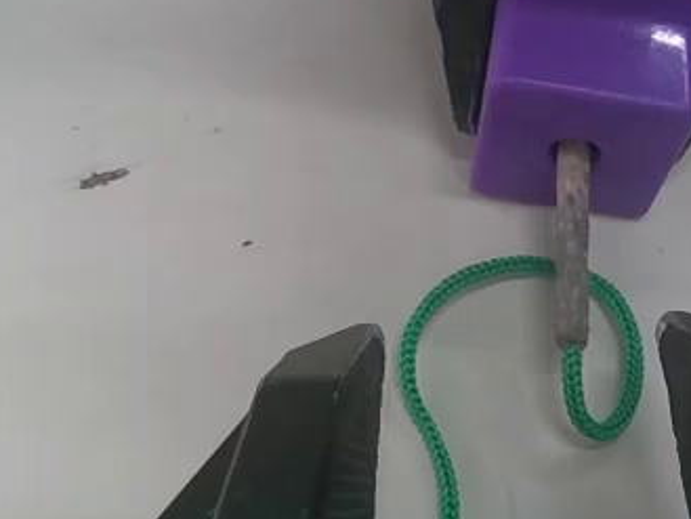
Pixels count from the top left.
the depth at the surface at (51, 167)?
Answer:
Approximately 13.8 centimetres.
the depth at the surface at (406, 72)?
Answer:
Approximately 14.2 centimetres.
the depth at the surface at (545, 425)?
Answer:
Approximately 11.2 centimetres.
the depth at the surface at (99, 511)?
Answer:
Approximately 11.0 centimetres.
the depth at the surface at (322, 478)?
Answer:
Approximately 6.7 centimetres.
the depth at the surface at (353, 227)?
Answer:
Approximately 12.8 centimetres.
